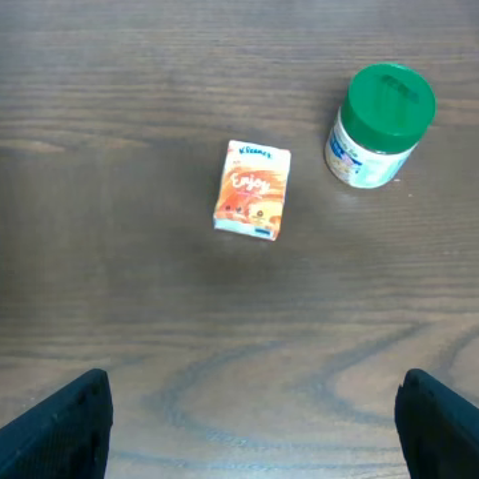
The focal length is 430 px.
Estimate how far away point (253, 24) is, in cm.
44.4
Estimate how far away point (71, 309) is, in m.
0.327
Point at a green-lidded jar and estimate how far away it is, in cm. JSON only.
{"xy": [386, 113], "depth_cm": 30.9}
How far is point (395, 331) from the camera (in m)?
0.334
